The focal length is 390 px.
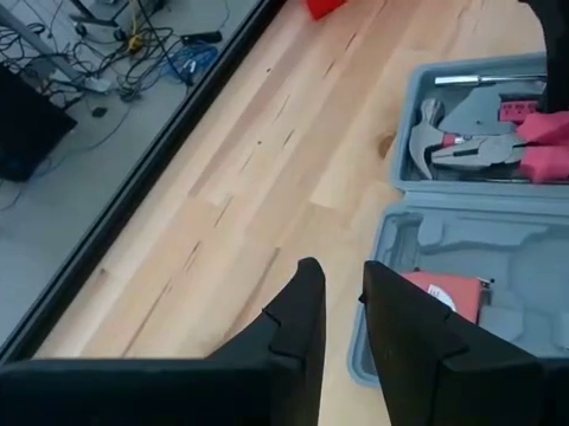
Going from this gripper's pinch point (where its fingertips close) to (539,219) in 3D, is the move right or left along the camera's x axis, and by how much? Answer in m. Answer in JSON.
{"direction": "right", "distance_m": 0.138}

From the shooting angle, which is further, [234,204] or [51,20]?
[51,20]

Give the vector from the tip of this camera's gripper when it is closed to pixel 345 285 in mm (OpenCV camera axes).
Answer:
(26, 32, 163)

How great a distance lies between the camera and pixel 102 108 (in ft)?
7.384

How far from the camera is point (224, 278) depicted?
12.63 inches

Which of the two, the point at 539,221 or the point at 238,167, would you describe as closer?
the point at 539,221

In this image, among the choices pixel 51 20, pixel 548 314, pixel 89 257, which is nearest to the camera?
pixel 548 314

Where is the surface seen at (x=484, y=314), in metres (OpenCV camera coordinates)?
(0.118, 0.060, 0.218)

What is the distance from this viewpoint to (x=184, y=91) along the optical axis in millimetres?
1978

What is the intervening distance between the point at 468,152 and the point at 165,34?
8.203ft

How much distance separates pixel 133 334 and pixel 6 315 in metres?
1.780

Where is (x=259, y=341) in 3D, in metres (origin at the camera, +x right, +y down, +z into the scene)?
(-0.004, 0.021, 0.063)

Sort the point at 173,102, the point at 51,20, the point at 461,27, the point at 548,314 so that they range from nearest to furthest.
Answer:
1. the point at 548,314
2. the point at 461,27
3. the point at 173,102
4. the point at 51,20

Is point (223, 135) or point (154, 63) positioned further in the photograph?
point (154, 63)

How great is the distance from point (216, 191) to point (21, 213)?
2.119 m

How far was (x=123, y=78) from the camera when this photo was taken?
2.315 meters

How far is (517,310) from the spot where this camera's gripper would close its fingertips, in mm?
161

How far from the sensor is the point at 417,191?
257 millimetres

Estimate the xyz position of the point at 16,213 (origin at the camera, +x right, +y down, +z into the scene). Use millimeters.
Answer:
(-1390, 4, 2085)

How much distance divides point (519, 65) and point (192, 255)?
0.302m

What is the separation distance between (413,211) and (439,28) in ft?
0.680

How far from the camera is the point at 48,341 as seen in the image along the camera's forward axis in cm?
37.6

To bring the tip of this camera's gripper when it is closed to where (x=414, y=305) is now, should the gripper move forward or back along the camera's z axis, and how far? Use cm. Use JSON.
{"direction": "back", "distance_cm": 3.3}

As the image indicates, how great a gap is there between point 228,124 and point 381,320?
360 mm

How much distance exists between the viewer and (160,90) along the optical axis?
6.816ft

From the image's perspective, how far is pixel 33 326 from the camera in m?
0.375

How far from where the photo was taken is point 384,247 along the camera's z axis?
0.253 meters
